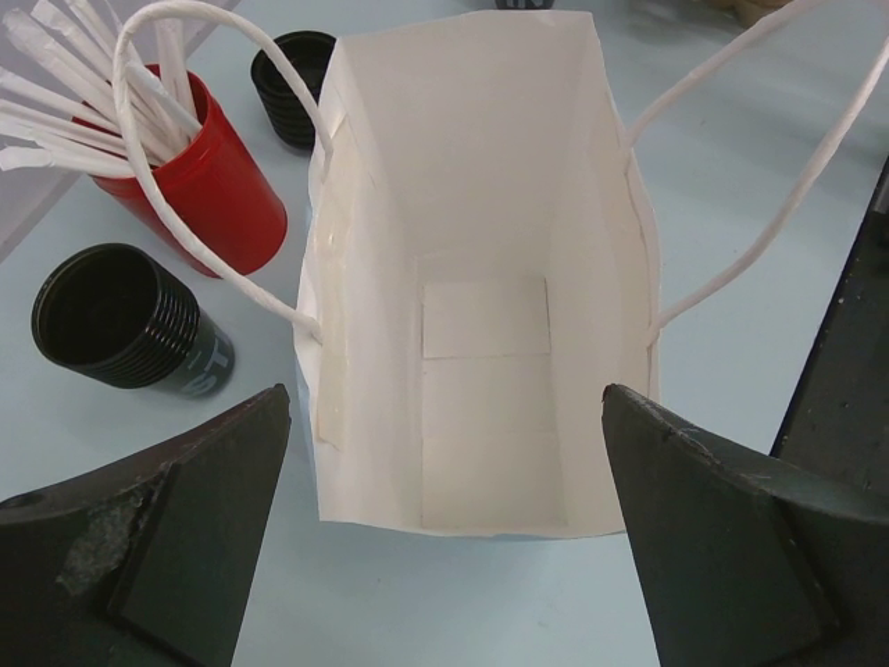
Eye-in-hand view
- After a forward step of 34 cm, would the gripper's fingertips sit beyond the bag @ column 479, row 277?
Options: No | Yes
- Yes
- Which direction should the gripper move sideways to line up with the handle @ column 300, row 323?
Options: left | right
- left
- Going by the photo, to move the bag @ column 479, row 277 to where the handle @ column 300, row 323 is, would you go right or left?
Options: right | left
- left
- Looking at the picture, would you say the bag @ column 479, row 277 is left or right of the red cup @ column 211, row 184?
Options: right | left
- right
- In this photo, which way must the red cup @ column 211, row 184 travel vertically to reach the handle @ column 300, row 323: up or down?
Options: down | up
- down
- Does the handle @ column 300, row 323 have to move farther from or closer to the camera to get to the bag @ column 479, row 277?
Options: farther | closer
- farther
- Does the red cup @ column 211, row 184 lie closer to the camera than the handle @ column 300, row 323, or farther from it?
Options: farther | closer
- farther
